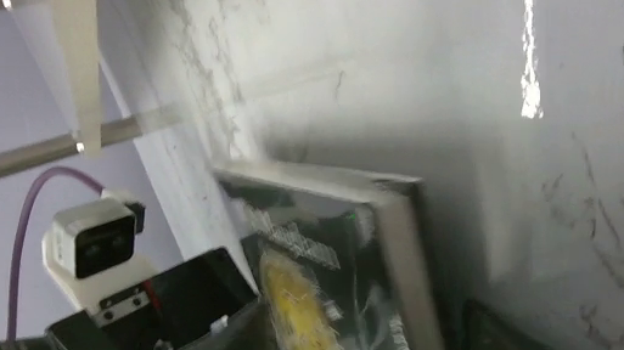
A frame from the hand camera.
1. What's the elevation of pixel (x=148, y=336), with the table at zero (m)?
0.085
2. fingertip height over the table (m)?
0.024
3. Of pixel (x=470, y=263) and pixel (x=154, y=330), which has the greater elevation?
pixel (x=154, y=330)
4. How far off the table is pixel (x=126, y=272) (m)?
0.079
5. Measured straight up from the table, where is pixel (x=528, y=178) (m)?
0.000
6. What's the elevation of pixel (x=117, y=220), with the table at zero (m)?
0.070
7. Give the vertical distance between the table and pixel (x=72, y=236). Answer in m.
0.097
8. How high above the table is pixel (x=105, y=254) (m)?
0.085
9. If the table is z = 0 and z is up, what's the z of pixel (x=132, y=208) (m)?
0.058
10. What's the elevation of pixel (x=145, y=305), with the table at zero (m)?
0.078
